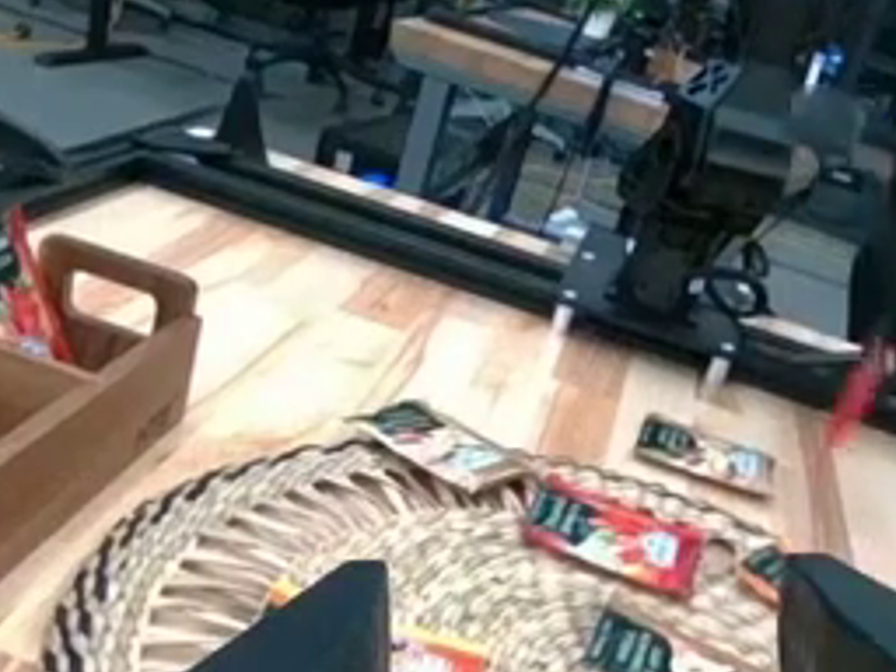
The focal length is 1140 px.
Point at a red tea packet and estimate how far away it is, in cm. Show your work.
Location: (596, 530)
Endpoints: (529, 508), (698, 566)
Size in pixels = √((698 - 529)² + (566 - 508)²) = 179 px
Real size ≈ 7.6 cm
Depth = focal length × real size / size in pixels = 1140 × 7.6 / 179 = 48.4 cm
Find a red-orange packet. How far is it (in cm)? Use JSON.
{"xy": [439, 663], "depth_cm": 37.4}
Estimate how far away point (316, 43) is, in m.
3.829
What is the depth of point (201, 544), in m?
0.409
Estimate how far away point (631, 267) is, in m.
0.726
